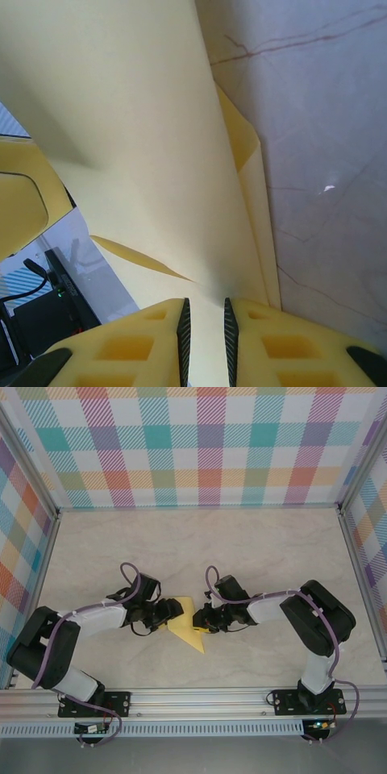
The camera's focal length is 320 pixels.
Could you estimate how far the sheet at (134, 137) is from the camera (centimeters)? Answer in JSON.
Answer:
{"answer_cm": 8.2}
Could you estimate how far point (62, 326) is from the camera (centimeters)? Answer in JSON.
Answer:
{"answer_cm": 36.6}
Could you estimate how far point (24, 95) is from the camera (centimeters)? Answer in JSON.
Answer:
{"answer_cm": 10.7}
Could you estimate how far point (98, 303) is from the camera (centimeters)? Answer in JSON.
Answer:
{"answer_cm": 29.8}
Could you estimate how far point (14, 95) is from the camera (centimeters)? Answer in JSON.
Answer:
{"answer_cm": 11.1}
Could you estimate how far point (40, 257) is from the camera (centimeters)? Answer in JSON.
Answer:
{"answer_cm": 50.7}
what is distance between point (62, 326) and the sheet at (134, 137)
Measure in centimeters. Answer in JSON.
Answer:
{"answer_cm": 35.7}
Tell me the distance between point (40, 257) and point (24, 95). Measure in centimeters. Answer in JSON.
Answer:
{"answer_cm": 46.1}
